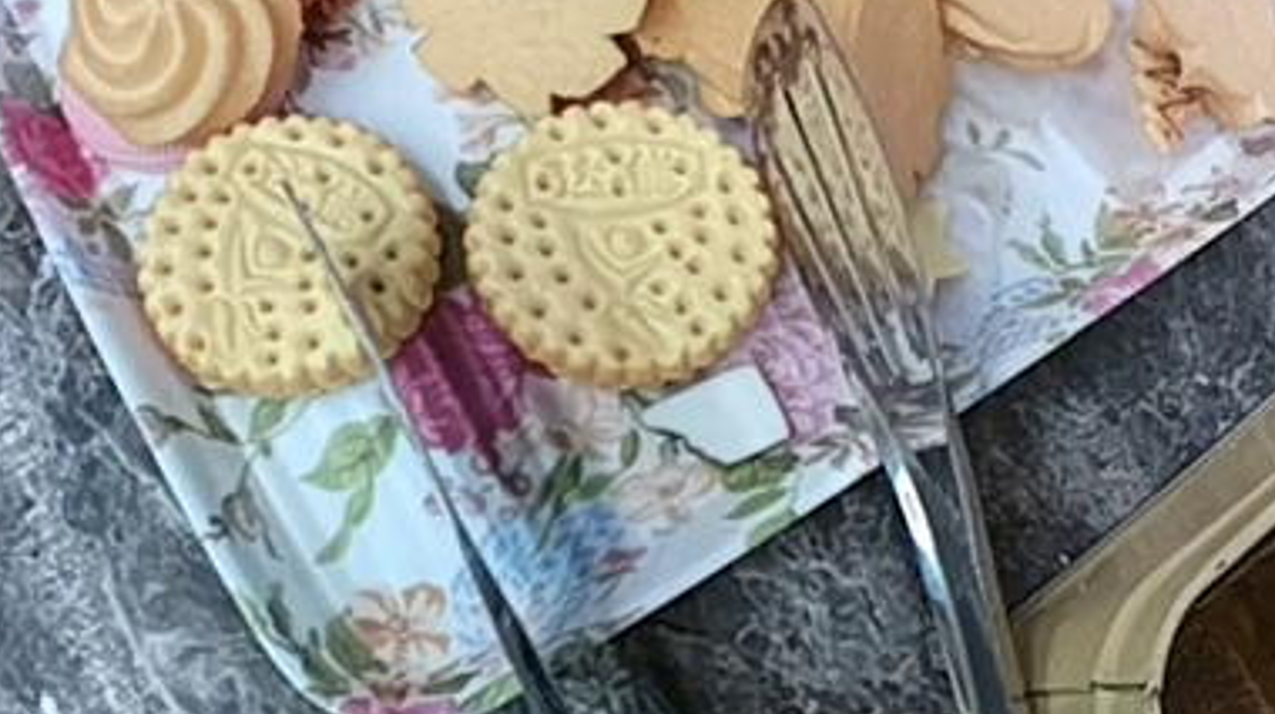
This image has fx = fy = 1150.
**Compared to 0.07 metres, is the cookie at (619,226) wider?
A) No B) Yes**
A

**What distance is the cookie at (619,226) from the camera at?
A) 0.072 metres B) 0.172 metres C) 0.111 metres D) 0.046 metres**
B

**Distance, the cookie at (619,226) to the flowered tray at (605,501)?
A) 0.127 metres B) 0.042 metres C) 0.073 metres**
B

